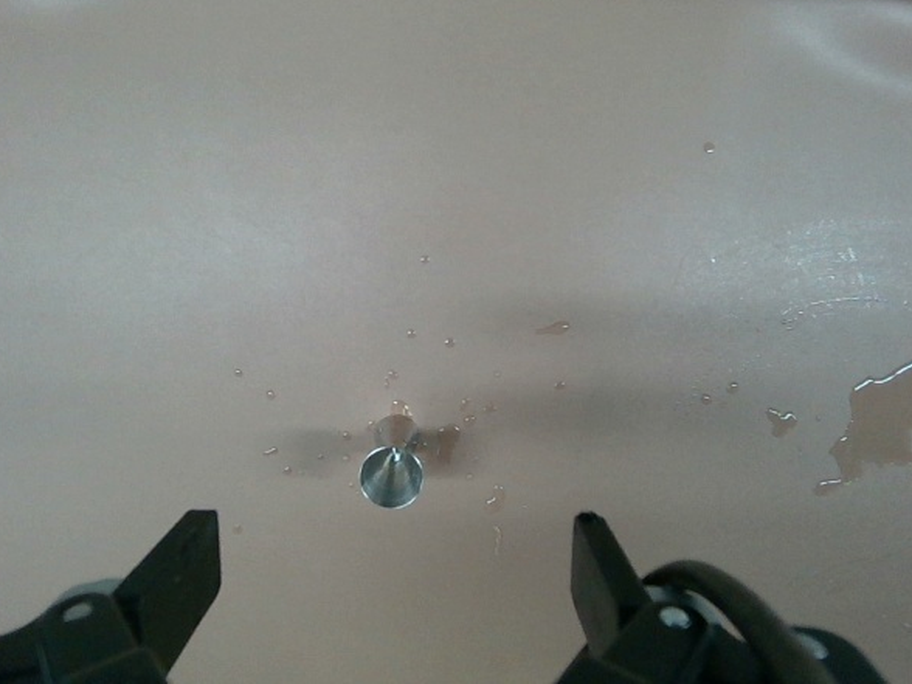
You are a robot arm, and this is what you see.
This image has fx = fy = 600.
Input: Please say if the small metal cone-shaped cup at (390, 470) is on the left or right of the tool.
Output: left
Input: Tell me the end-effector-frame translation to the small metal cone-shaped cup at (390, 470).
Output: Left 1.0 in, then down 3.2 in, then forward 11.5 in
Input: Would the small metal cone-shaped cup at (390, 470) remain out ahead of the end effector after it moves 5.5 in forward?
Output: Yes
